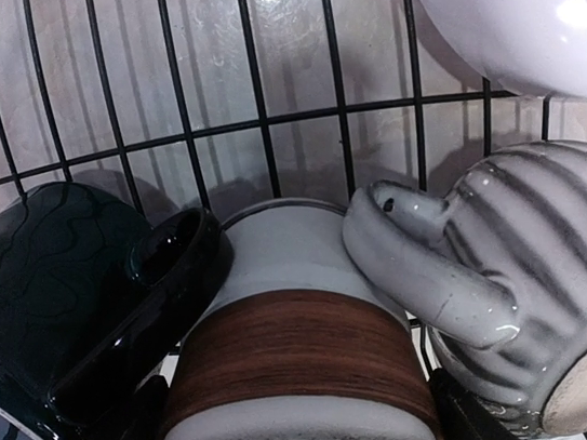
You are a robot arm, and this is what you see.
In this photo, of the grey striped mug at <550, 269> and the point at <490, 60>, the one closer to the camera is the grey striped mug at <550, 269>.
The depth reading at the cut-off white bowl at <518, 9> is 7.0 cm.
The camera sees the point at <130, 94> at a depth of 14.0 cm.
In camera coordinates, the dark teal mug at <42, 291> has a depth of 8.9 cm.
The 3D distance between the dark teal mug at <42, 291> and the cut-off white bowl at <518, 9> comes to 14.2 cm.
